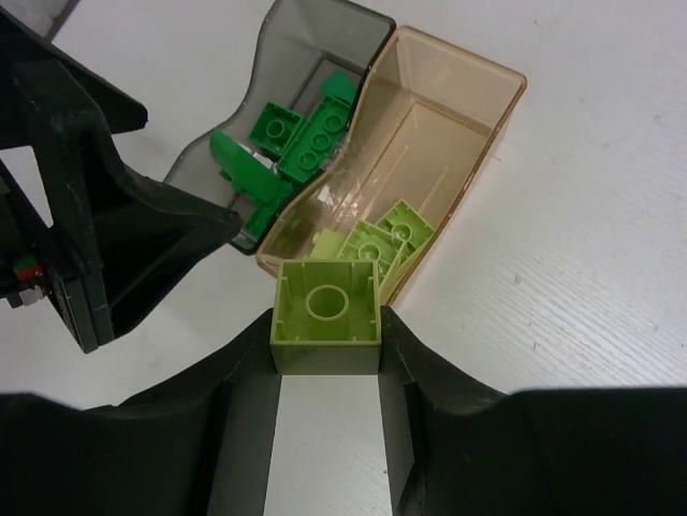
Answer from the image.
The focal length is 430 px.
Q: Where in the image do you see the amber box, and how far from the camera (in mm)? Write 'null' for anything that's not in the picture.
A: (446,118), 291 mm
